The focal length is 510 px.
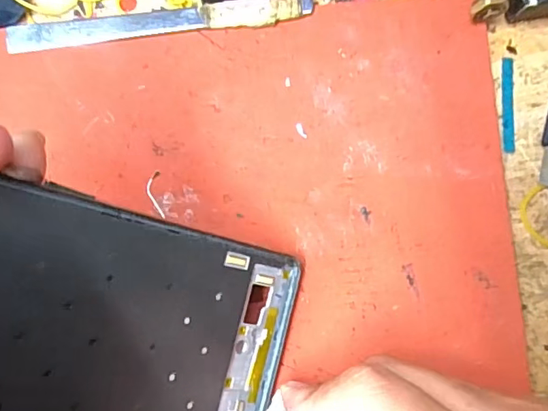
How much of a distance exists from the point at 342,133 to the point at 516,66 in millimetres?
76

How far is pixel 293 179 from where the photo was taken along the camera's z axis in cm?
20.2

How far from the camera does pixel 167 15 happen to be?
8.17 inches

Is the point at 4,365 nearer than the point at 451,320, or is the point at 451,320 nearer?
the point at 4,365

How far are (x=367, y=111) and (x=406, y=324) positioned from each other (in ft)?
0.28

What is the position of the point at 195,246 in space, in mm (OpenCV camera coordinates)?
(-25, 13, 160)

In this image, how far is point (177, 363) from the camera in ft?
0.52

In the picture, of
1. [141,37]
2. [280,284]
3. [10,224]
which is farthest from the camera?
[141,37]

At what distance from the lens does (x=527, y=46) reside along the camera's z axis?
0.21m

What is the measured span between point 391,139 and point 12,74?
0.15 metres

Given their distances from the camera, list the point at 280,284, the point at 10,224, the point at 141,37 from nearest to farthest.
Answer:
the point at 10,224 < the point at 280,284 < the point at 141,37

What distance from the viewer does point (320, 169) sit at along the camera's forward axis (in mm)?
203

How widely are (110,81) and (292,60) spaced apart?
75 millimetres

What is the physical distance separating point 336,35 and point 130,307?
134 mm

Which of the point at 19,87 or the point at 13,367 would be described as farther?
the point at 19,87

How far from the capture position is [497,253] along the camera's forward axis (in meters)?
0.20

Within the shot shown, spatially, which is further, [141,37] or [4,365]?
[141,37]

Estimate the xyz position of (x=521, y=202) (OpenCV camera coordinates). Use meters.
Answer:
(0.097, -0.001, 0.205)

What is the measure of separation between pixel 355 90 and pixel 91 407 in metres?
0.15

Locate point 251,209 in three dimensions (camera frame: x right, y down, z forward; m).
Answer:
(-0.009, 0.002, 0.201)

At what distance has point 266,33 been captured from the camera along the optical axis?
20.9cm

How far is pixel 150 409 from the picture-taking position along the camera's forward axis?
15.4cm

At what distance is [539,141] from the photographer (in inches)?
8.14
